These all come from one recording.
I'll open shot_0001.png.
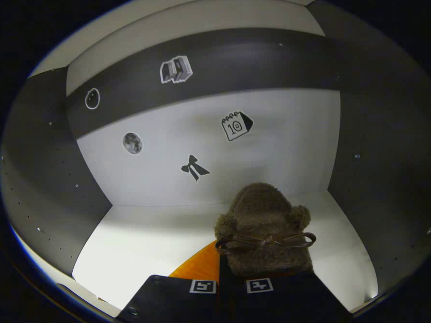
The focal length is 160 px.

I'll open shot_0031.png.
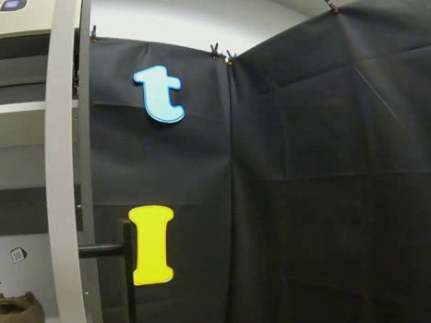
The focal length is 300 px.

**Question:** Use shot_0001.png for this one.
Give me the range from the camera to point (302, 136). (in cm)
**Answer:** 20.6

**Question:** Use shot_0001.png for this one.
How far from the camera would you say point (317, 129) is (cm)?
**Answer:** 19.5

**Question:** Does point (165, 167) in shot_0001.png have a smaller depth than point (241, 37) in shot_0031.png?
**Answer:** yes

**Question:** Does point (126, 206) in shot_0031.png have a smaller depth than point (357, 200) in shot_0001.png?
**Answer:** no

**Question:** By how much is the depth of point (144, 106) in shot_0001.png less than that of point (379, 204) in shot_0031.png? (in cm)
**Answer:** 51.1

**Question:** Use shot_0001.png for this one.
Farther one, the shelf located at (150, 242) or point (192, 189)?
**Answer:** point (192, 189)

